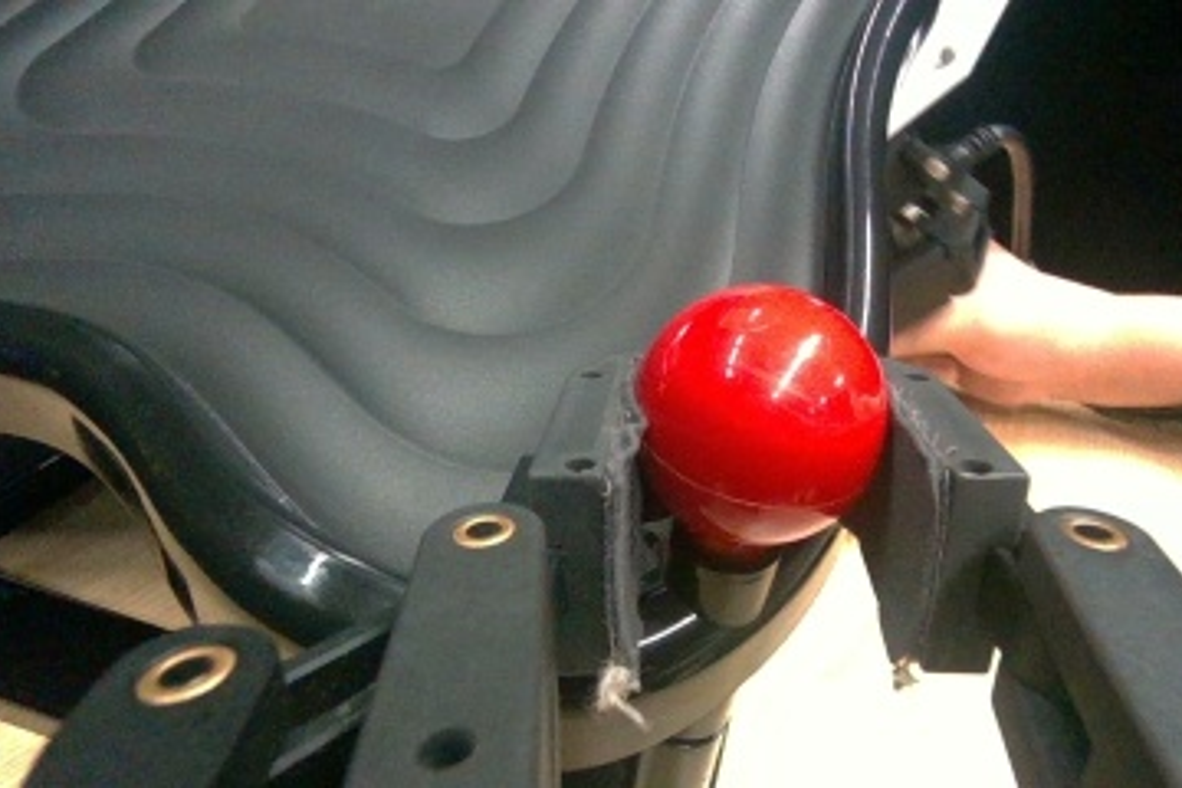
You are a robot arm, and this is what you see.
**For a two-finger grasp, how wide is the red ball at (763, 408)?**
about 3.2 centimetres

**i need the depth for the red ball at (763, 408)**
about 8.3 centimetres

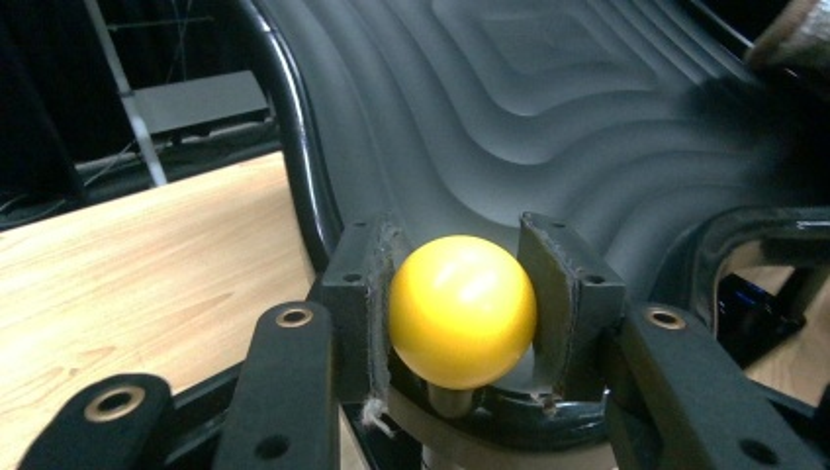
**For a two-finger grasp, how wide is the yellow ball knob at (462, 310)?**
about 3.2 centimetres

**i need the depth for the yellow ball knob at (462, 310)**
about 8.2 centimetres

